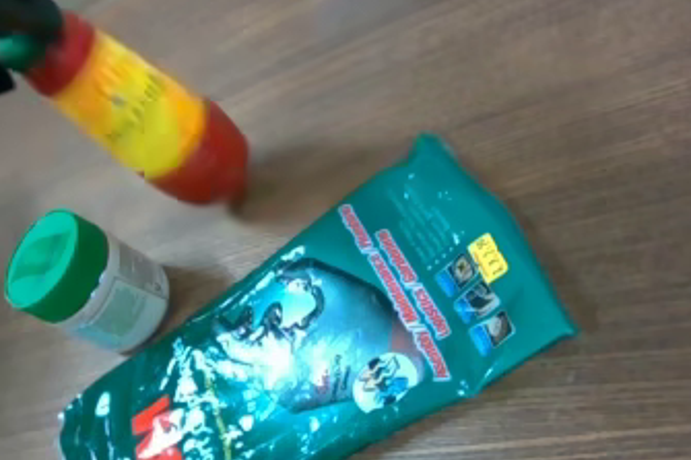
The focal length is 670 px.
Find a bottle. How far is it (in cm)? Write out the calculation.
Position in the image: (168, 133)
Edges: (103, 143), (153, 68)
Span in the image = √((153 - 103)² + (143 - 68)²) = 90 px
Physical span ≈ 4.9 cm
Depth = focal length × physical span / span in the image = 670 × 4.9 / 90 = 36.5 cm
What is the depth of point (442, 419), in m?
0.300
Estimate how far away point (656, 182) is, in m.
0.288
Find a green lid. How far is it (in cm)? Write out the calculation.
Position in the image: (58, 260)
Edges: (33, 313), (80, 219)
Span in the image = √((80 - 33)² + (313 - 219)²) = 105 px
Physical span ≈ 6.0 cm
Depth = focal length × physical span / span in the image = 670 × 6.0 / 105 = 38.3 cm
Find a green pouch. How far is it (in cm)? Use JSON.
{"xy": [397, 308], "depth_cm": 32.0}
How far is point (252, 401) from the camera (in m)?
0.346
